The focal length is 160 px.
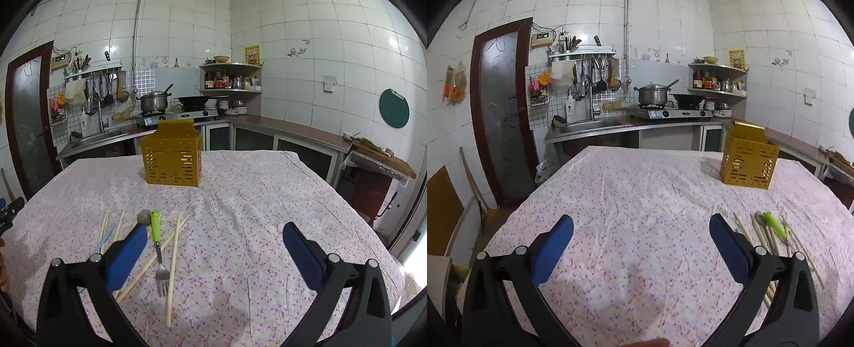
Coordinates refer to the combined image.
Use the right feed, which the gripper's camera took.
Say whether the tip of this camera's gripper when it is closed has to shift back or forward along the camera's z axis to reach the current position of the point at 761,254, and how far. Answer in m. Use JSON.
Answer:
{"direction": "back", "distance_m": 0.074}

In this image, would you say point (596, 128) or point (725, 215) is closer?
point (725, 215)

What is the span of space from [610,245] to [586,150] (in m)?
0.449

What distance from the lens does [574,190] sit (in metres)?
0.366

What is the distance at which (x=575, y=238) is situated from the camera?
0.244m

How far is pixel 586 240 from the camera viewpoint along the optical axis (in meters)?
0.240

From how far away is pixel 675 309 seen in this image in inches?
5.53

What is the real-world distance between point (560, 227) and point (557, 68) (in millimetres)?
1355

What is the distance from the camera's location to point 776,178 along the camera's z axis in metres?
0.423

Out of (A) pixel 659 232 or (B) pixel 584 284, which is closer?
(B) pixel 584 284

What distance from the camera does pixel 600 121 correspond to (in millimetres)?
1238

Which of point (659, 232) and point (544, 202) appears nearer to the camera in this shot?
point (659, 232)

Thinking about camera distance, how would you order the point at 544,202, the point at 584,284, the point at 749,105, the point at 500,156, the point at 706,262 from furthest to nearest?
the point at 749,105, the point at 500,156, the point at 544,202, the point at 706,262, the point at 584,284

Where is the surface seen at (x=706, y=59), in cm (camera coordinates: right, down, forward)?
(76.2, -128.2, 147.0)

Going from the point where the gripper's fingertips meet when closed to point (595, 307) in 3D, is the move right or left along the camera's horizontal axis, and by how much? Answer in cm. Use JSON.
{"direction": "left", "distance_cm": 5.5}

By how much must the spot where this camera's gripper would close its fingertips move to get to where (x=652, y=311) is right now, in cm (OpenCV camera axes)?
(1.4, 13.1, 1.0)

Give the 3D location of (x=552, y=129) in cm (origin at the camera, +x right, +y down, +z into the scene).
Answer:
(-66.3, -31.5, 109.8)

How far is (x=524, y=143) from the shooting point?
123.1 cm

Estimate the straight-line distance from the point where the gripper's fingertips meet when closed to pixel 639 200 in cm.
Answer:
21.5

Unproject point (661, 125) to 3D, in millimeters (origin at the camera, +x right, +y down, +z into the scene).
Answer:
(148, -321, 1113)

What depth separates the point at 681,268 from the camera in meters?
0.198

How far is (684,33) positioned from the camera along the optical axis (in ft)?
4.711

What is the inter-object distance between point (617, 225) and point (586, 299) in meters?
0.146

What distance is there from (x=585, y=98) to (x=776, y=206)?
1.500 m

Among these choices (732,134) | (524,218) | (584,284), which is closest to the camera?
(584,284)

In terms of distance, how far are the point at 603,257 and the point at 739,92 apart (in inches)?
82.19

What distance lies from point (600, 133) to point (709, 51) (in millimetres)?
2002
